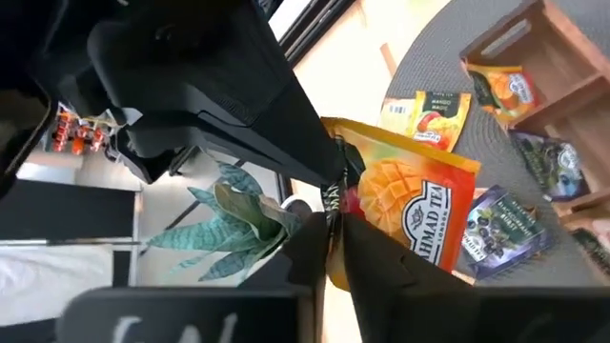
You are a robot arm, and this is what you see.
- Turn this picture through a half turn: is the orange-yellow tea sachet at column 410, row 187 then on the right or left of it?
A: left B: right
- A
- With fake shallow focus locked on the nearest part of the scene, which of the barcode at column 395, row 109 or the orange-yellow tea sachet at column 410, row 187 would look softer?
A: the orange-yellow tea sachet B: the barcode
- B
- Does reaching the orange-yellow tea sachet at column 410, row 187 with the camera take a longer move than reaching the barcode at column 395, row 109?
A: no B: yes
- A
